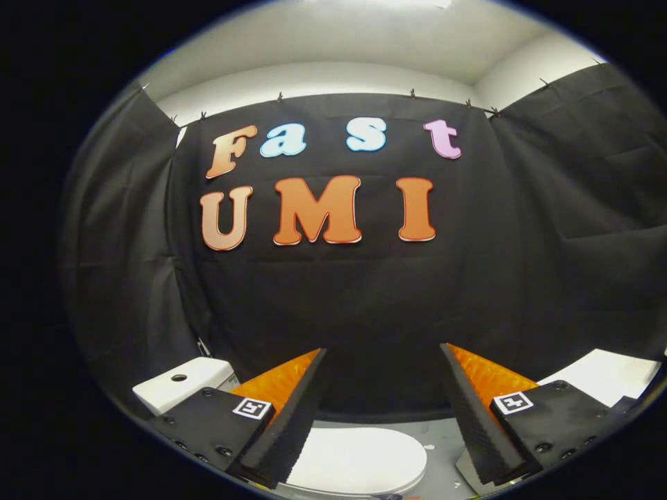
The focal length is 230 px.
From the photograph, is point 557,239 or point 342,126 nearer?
point 557,239

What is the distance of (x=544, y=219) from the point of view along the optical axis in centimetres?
69.8

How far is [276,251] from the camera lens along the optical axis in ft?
3.08

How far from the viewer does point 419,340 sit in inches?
33.71

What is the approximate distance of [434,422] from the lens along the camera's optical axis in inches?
31.45

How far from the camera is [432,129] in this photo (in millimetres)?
930

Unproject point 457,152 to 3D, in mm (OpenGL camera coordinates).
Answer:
(583, 575, -911)

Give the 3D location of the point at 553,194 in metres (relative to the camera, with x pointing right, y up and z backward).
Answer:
(0.958, 0.319, -0.630)

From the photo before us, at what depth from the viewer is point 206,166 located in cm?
105.0

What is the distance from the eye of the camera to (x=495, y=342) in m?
0.78

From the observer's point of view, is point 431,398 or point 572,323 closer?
point 572,323

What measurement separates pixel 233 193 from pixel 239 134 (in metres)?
0.43

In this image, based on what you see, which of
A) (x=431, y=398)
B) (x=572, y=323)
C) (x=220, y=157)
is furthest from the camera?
(x=220, y=157)

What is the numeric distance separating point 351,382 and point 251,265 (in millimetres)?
764

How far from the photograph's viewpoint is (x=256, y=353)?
96.9 centimetres

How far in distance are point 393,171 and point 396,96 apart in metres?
0.60

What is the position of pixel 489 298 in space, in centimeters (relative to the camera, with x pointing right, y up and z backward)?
(68.6, -25.2, -81.9)

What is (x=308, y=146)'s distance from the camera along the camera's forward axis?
97.5 cm

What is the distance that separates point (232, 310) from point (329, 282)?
20.26 inches

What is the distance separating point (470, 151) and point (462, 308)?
90.1 cm

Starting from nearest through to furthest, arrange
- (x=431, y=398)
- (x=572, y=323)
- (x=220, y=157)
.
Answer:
(x=572, y=323)
(x=431, y=398)
(x=220, y=157)

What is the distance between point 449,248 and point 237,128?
136.7cm
